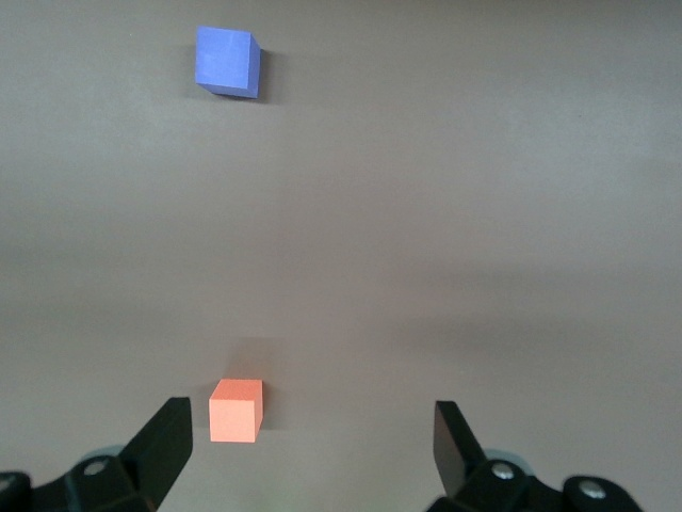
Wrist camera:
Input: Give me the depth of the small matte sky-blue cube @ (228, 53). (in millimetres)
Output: around 454 mm
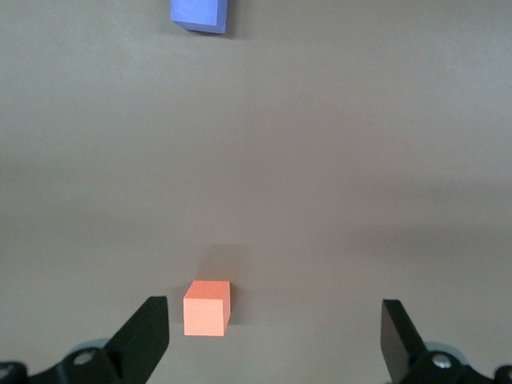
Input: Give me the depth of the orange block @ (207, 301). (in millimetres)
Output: around 545 mm
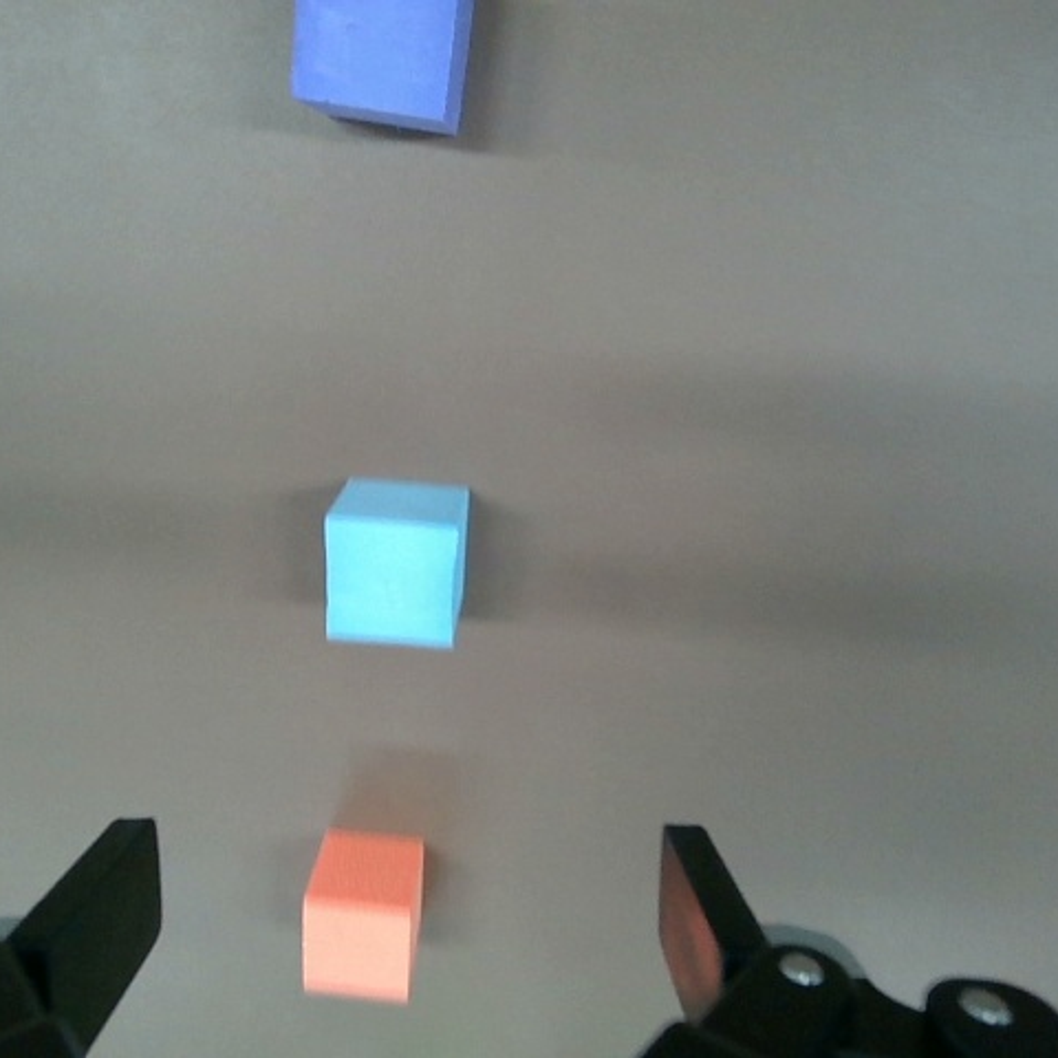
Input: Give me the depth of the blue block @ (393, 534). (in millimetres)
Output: around 377 mm
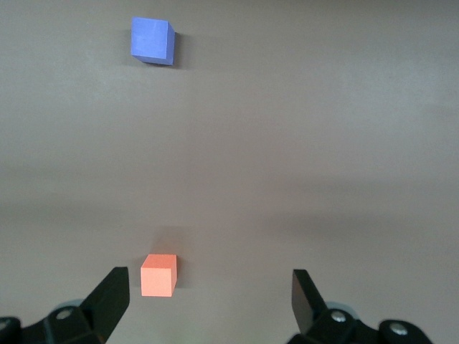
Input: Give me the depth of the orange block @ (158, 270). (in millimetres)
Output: around 545 mm
